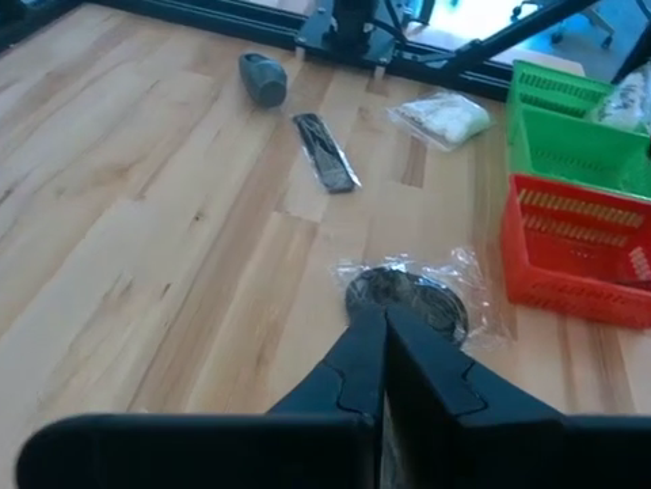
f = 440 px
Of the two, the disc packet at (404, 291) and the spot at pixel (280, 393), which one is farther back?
the disc packet at (404, 291)

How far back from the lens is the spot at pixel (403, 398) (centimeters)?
~8.2 cm

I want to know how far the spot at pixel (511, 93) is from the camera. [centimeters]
~51.4 cm

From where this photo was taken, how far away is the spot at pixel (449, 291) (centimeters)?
~35.3 cm

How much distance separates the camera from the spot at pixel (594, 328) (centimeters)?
~35.2 cm

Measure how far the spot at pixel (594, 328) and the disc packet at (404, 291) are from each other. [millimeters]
~164 mm

